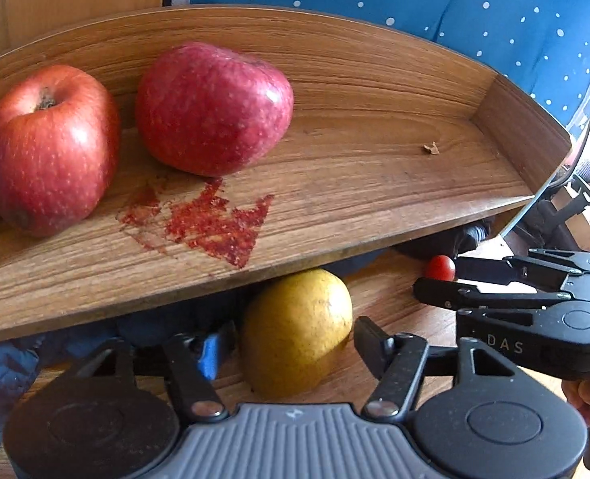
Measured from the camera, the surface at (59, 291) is 3.4 in away.
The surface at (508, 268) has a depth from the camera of 6.6 in.
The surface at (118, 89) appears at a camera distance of 4.7 in.
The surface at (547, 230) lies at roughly 39.9 in from the camera.
